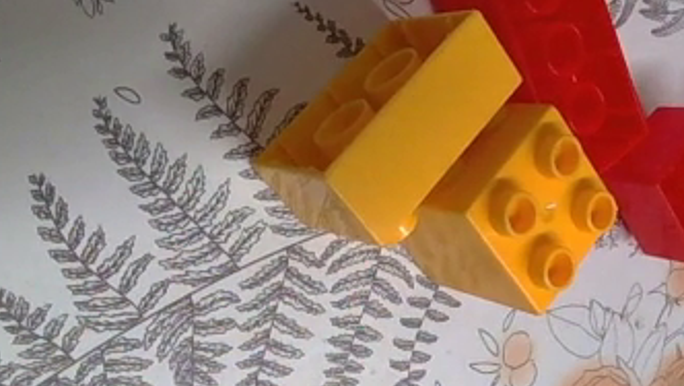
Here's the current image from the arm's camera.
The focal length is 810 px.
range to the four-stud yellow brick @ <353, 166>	14.6 cm
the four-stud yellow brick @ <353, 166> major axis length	5.5 cm
